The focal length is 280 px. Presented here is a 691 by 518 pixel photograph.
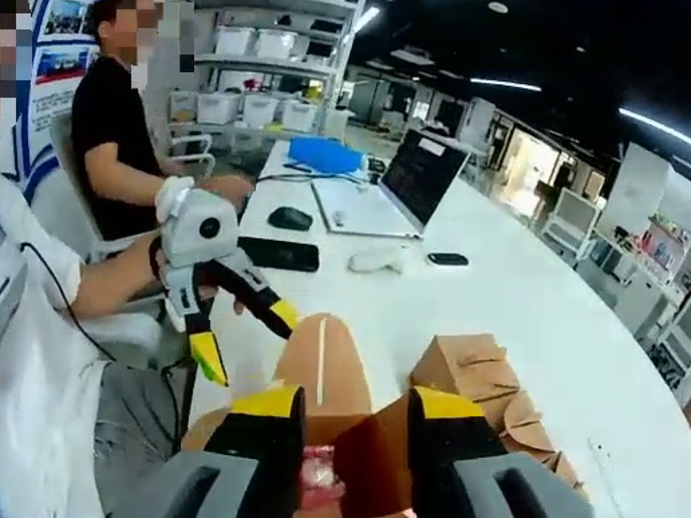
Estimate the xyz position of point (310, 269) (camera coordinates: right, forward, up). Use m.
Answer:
(-0.064, 0.507, -0.019)

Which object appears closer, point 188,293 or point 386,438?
point 386,438

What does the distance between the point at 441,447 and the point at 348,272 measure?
0.47m

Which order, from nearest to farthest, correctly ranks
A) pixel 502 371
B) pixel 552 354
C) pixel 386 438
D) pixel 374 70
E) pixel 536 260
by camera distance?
pixel 386 438 < pixel 502 371 < pixel 552 354 < pixel 536 260 < pixel 374 70

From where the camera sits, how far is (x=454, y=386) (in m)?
0.26

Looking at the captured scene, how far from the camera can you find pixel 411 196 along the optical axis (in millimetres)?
776

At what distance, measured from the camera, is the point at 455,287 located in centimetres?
57.2

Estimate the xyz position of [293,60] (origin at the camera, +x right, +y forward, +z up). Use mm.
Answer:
(-374, 1594, 1380)

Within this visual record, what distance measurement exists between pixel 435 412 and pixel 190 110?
241.1 centimetres

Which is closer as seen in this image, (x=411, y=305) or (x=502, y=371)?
(x=502, y=371)

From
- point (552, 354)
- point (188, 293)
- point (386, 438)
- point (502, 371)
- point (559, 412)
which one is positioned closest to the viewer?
point (386, 438)

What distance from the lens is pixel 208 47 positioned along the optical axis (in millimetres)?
1583

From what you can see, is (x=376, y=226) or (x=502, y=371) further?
(x=376, y=226)

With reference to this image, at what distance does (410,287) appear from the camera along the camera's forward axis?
538 millimetres

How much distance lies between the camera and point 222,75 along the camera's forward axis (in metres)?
2.94

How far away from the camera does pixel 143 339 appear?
0.38 m

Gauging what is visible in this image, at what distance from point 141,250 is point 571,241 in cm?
293.3

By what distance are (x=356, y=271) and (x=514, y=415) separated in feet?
1.27

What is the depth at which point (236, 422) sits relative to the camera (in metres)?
0.08

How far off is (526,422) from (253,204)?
2.342 feet

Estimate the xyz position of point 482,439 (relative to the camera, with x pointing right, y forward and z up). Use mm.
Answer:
(42, 67, -57)

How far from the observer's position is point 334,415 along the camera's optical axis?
212 millimetres

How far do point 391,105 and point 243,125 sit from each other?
439.8 centimetres
